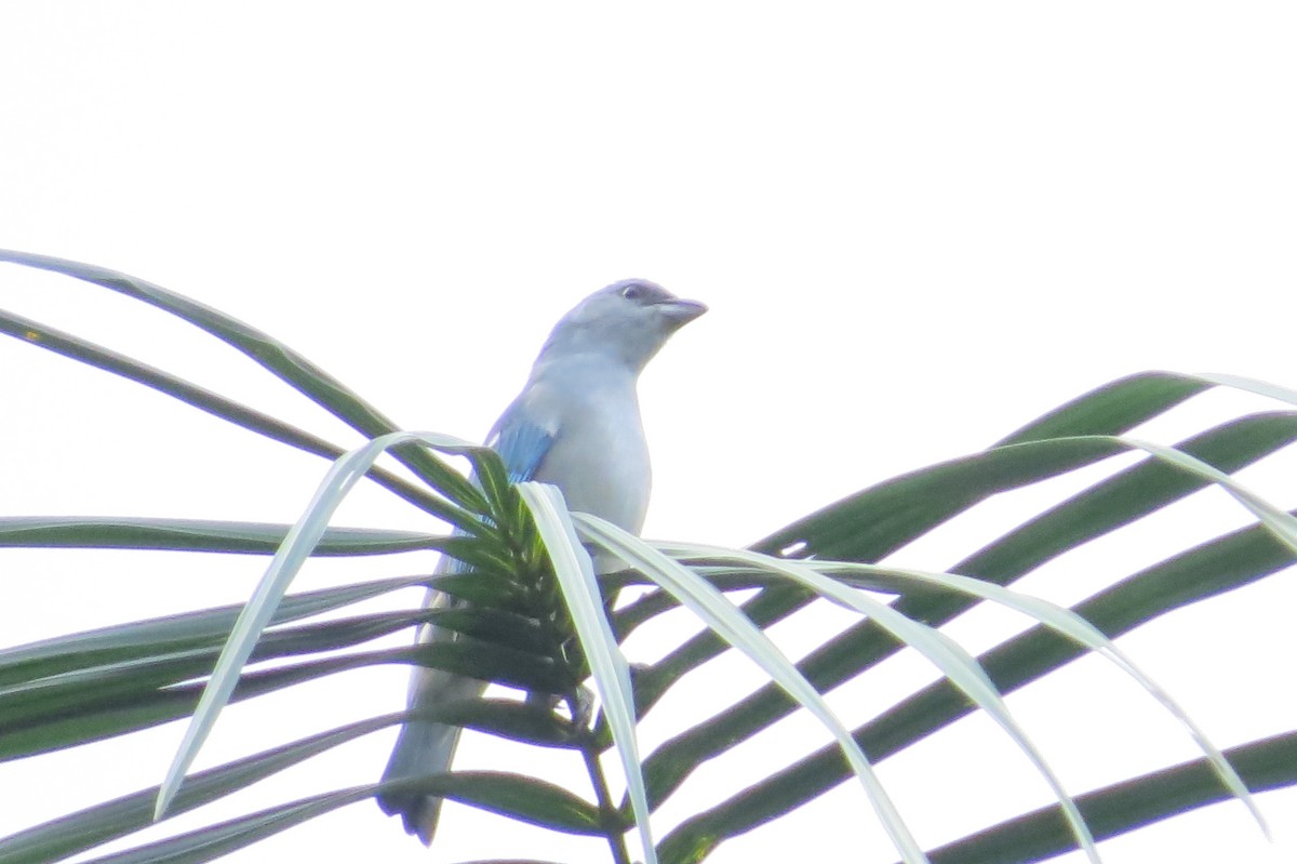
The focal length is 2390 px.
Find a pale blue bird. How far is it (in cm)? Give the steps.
Pixel: (562, 454)
Opposite edges: (398, 812), (647, 283)
Size in the image = √((647 - 398)² + (812 - 283)²) = 585 px
Real size ≈ 15.0 cm
Distance from the camera = focal length · real size / size in the image = 2390 · 15.0 / 585 = 61.3 cm
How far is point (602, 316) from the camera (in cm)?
67.4
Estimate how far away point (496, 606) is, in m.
0.37
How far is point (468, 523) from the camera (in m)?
0.36
